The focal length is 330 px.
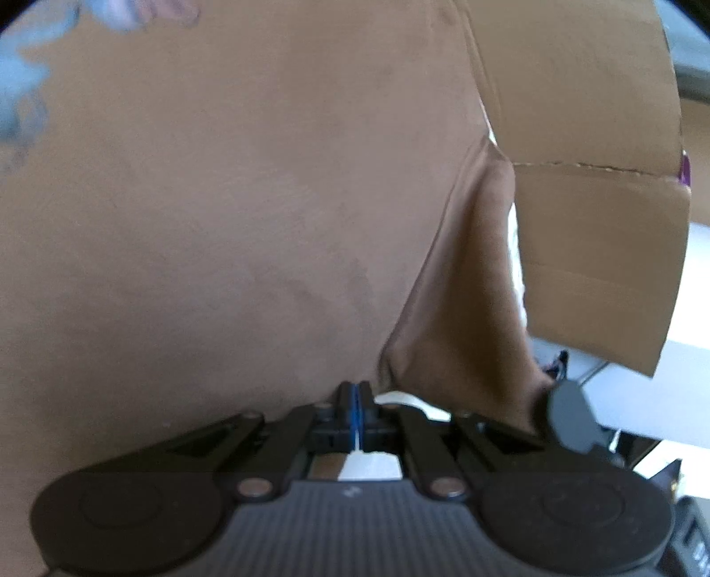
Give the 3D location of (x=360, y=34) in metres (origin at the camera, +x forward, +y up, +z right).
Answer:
(0.104, 0.119, 0.004)

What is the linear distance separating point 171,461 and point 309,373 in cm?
6.7

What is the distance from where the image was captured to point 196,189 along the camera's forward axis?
3.08 inches

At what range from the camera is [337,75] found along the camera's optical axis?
102 mm

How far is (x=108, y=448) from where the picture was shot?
0.07m

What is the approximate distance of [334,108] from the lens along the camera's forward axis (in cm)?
10.6

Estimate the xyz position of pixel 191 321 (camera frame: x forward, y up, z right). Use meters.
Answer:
(0.085, -0.002, -0.044)

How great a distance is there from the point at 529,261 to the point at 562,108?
6.38 inches

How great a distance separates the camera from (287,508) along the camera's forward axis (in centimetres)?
5.2

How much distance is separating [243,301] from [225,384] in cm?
2.6

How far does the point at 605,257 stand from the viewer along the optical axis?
238 mm

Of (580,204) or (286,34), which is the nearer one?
(286,34)

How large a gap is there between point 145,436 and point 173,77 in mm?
100

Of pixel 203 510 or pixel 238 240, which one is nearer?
pixel 203 510

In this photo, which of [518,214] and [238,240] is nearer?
[238,240]

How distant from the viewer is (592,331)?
28.7cm

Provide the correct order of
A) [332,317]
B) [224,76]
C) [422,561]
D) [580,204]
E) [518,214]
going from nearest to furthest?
[422,561]
[224,76]
[332,317]
[580,204]
[518,214]

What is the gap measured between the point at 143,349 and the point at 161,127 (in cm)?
5.9

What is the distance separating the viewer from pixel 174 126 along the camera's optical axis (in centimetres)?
6.8

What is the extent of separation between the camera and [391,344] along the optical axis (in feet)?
0.54

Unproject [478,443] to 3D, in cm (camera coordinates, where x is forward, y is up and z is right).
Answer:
(7.4, -3.3, 3.2)

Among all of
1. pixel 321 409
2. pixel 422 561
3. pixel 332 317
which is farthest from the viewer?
pixel 332 317

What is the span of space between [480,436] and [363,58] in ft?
0.48
